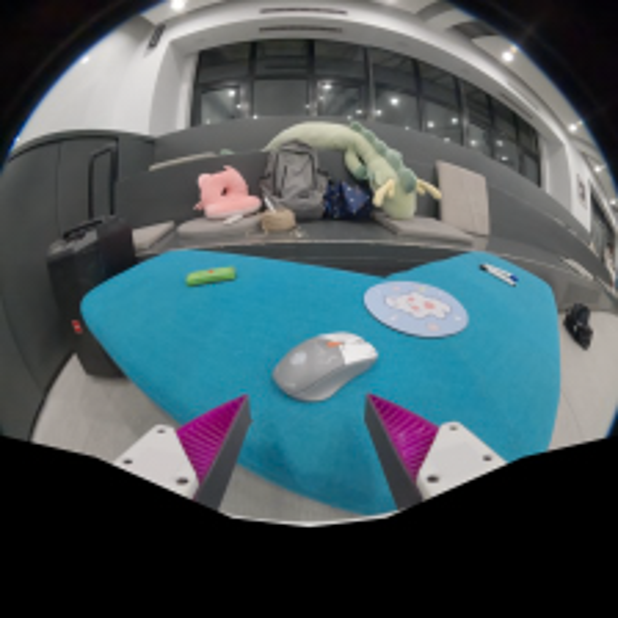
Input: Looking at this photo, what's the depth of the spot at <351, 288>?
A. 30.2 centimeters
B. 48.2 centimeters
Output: B. 48.2 centimeters
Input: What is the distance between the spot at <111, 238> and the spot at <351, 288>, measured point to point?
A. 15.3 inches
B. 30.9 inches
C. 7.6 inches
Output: B. 30.9 inches
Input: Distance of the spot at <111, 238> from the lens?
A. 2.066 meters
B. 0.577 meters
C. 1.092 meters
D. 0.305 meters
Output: B. 0.577 meters
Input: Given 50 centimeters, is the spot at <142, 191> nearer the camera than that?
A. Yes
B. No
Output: B. No
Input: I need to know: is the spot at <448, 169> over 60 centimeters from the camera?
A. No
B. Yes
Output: B. Yes
